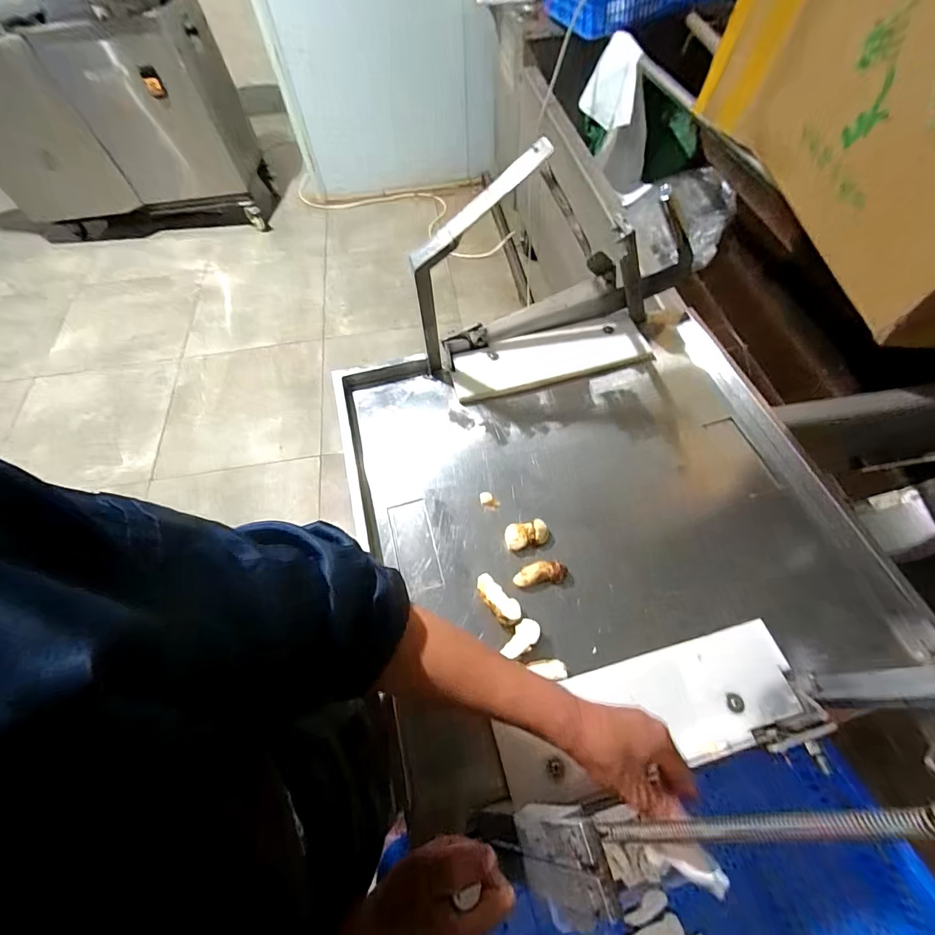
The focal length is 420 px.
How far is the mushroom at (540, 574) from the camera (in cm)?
51.0
